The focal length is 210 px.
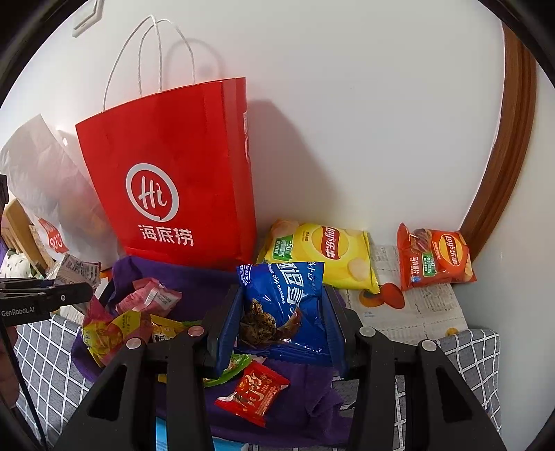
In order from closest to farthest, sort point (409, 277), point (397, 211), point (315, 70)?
1. point (315, 70)
2. point (409, 277)
3. point (397, 211)

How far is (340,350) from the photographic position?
0.227ft

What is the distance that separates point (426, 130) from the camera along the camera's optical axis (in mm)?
249

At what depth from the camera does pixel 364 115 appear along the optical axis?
0.825 ft

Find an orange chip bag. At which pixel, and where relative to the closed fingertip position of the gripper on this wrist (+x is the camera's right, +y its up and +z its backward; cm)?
(433, 260), offset (26.6, -0.5, -17.6)

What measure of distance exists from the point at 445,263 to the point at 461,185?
158 mm

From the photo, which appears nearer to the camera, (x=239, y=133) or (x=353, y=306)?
(x=239, y=133)

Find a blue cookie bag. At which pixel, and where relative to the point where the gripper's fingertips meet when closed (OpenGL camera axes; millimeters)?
(288,295), offset (2, 7, 22)

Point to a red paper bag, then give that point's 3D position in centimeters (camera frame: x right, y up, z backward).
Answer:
[173, 180], at (-11.8, 6.1, -20.7)

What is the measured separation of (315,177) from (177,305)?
0.282 meters

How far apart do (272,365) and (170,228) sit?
0.700 ft

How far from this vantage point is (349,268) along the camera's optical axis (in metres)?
0.303

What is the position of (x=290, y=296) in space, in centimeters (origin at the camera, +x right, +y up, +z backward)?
(0.4, -3.1, -10.6)

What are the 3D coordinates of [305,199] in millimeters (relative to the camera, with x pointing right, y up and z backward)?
(40, 60, -348)

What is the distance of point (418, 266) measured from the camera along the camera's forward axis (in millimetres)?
305

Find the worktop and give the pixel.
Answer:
(478,356)

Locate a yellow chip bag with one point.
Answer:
(326, 253)

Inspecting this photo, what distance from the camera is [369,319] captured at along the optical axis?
0.271m

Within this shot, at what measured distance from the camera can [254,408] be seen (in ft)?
0.530

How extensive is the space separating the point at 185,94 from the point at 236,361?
0.267m

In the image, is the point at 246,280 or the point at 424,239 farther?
the point at 424,239

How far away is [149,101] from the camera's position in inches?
5.70
